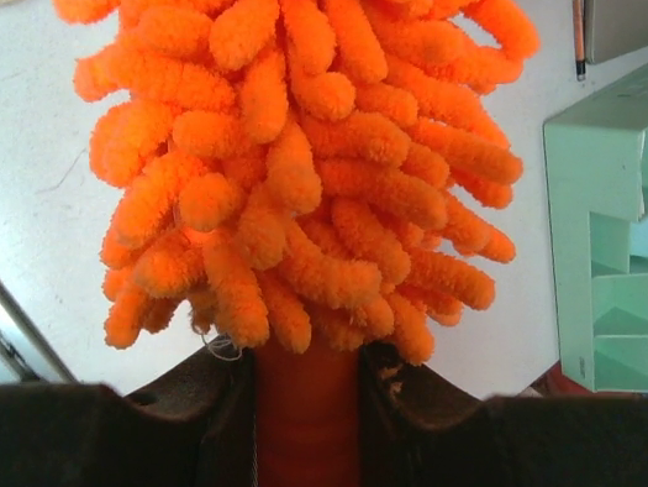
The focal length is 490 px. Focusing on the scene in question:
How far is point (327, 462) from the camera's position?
4.14 inches

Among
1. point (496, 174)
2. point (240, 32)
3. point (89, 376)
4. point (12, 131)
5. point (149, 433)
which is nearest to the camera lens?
point (149, 433)

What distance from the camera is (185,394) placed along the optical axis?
7.4 centimetres

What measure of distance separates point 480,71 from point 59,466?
0.319 ft

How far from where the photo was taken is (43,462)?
1.24 inches

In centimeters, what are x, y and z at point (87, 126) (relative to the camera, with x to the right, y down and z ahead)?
(-13.6, -6.7, 27.7)

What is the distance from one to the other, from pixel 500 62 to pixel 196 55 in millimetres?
60

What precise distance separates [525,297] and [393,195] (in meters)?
0.488

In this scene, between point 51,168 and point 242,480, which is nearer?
point 242,480

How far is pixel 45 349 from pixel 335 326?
0.273m

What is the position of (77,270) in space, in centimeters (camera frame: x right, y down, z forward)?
(-15.2, 1.6, 29.6)

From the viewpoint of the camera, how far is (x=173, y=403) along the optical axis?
70 mm

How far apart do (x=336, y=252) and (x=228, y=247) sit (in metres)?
0.020

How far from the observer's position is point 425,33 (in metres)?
0.092

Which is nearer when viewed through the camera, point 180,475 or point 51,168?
point 180,475

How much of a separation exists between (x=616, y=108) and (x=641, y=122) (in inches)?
2.04

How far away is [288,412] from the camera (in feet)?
0.340

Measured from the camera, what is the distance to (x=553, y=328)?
1.886 feet

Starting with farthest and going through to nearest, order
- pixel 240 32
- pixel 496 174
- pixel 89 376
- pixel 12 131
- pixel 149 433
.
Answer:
pixel 89 376 → pixel 12 131 → pixel 496 174 → pixel 240 32 → pixel 149 433

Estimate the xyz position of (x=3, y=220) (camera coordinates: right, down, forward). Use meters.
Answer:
(-0.180, -0.013, 0.269)

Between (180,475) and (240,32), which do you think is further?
(240,32)

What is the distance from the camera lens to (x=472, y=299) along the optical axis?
0.341 ft

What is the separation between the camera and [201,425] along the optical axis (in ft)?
0.189
